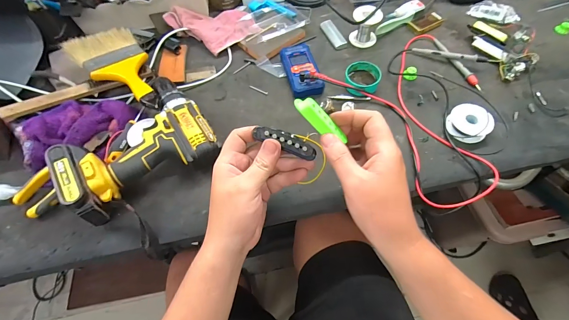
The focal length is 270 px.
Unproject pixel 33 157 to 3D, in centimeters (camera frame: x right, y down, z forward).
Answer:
(-38.2, -0.4, 42.2)

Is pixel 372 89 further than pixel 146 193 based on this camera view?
Yes

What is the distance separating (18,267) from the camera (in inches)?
14.77

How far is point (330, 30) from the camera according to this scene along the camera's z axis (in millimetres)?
565

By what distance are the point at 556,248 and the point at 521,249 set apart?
0.13 meters

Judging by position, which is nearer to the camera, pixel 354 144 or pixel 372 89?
pixel 354 144

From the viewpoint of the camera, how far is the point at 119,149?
431 millimetres

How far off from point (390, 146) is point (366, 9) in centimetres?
36.6

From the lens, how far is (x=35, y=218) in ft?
1.32

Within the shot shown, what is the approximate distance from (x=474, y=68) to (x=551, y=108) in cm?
13.7

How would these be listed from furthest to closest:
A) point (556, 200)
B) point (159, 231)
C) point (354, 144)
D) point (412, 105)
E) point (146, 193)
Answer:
point (556, 200)
point (412, 105)
point (146, 193)
point (159, 231)
point (354, 144)

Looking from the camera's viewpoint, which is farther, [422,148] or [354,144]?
[422,148]

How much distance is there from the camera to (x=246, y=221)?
0.30 meters

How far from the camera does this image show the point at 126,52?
50.7cm

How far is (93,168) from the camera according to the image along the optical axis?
361 millimetres

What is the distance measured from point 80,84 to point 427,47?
2.134 feet

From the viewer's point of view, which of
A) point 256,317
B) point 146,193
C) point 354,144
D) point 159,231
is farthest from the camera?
point 256,317

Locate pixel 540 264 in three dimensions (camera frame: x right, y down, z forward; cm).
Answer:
(97.9, 39.9, 102.3)

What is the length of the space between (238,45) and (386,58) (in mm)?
298

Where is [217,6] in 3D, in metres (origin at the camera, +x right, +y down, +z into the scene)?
(-0.154, -0.355, 0.631)

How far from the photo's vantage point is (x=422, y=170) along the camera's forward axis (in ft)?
1.36

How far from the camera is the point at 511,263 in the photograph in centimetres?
102.9

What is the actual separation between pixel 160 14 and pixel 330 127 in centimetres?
48.7
